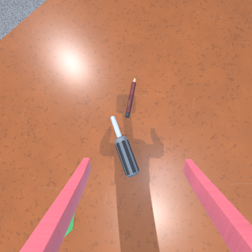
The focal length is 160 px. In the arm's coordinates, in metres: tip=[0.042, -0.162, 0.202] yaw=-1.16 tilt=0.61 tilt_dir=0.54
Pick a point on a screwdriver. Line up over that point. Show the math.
Screwdriver: at (124, 151)
Spot straight below the gripper: (138, 165)
Error right in the image: about -0.026 m
Error up in the image: about 0.025 m
Image right, in the arm's axes = (cos(yaw), sin(yaw)) = (cos(-1.16), sin(-1.16)) = (0.399, -0.917)
Image up, in the arm's axes = (-sin(yaw), cos(yaw)) = (0.917, 0.399)
Move = error right * image right + error up * image up = -0.026 * (0.399, -0.917) + 0.025 * (0.917, 0.399) = (0.013, 0.034) m
New position = tip + move = (0.042, -0.162) + (0.013, 0.034) = (0.055, -0.128) m
Length of the move = sqrt(0.013^2 + 0.034^2) = 0.036 m
Lined up already (within 0.02 m)? 0.036 >= 0.02, so no
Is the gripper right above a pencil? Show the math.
Pencil: at (130, 99)
Spot straight below the gripper: (138, 165)
Error right in the image: about -0.016 m
Error up in the image: about 0.138 m
Image right, in the arm's axes = (cos(yaw), sin(yaw)) = (cos(-1.16), sin(-1.16)) = (0.399, -0.917)
Image up, in the arm's axes = (-sin(yaw), cos(yaw)) = (0.917, 0.399)
Move = error right * image right + error up * image up = -0.016 * (0.399, -0.917) + 0.138 * (0.917, 0.399) = (0.120, 0.070) m
New position = tip + move = (0.042, -0.162) + (0.120, 0.070) = (0.162, -0.092) m
Length of the move = sqrt(0.120^2 + 0.070^2) = 0.139 m
Lined up (within 0.02 m)? 0.139 >= 0.02, so no
